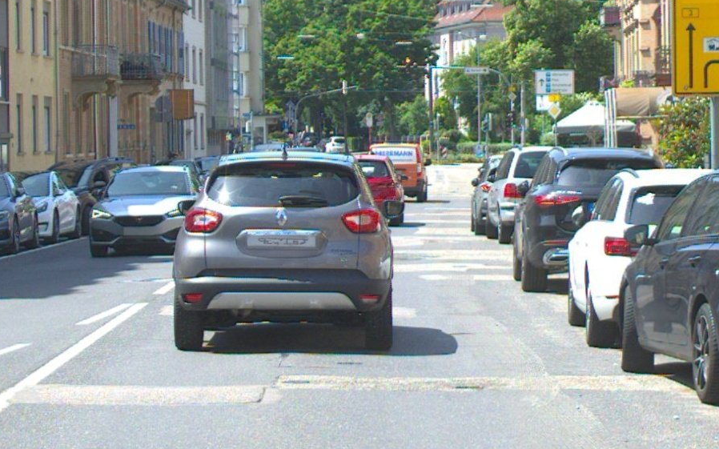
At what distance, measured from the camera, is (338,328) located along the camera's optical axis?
2094 centimetres

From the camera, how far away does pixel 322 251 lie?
2096 cm

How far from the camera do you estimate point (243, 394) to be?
1914cm

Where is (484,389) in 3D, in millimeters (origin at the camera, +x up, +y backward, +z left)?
(-1183, -19897, -900)

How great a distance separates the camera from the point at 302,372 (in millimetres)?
20786

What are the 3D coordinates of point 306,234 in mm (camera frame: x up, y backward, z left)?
(-75, -20904, 406)

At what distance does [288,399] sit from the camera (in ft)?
60.9

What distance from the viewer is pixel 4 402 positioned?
18.4 metres

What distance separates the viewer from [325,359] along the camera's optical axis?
22362 mm

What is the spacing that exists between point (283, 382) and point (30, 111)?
52787mm

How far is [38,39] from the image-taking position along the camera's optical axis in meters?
73.1

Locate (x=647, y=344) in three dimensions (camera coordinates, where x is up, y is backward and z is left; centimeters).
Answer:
(-85, -1952, -204)

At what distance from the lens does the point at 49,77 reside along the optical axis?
2965 inches
